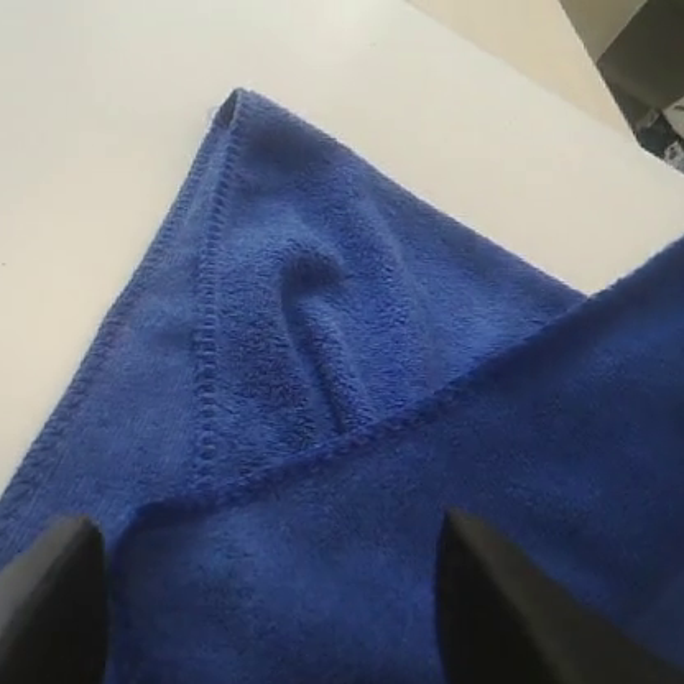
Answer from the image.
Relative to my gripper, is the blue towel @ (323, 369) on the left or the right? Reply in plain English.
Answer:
Hmm, right.
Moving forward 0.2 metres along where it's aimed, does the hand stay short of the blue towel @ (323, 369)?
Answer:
no
